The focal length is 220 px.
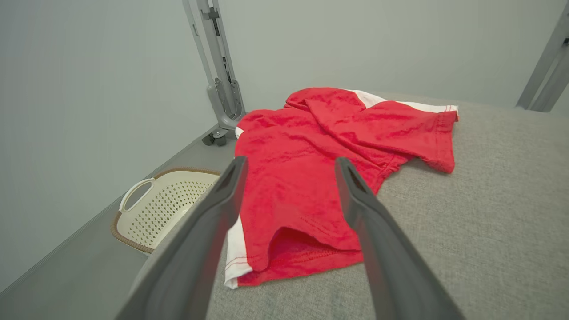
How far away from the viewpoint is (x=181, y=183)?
671mm

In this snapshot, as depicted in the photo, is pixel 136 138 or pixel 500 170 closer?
pixel 500 170

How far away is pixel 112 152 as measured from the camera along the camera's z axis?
2.033ft

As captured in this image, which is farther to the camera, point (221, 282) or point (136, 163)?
point (136, 163)

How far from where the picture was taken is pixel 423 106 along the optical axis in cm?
31.9

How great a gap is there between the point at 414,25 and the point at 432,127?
48.2 cm

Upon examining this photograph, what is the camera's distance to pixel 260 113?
35.6cm

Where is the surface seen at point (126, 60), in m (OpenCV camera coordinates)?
(-0.447, -0.263, 0.603)

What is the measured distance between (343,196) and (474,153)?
261 millimetres

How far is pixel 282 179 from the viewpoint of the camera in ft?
0.872

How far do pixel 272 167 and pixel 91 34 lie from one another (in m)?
0.607

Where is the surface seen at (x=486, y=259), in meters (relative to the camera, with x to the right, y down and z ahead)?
(0.162, 0.086, 0.166)

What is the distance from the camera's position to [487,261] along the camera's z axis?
0.541ft

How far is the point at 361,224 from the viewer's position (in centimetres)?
7.8

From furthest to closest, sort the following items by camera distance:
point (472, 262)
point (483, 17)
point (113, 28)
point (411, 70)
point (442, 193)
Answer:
point (411, 70), point (113, 28), point (483, 17), point (442, 193), point (472, 262)

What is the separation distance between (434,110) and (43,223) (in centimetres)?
87.6

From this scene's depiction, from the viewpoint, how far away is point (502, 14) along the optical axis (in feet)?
1.590
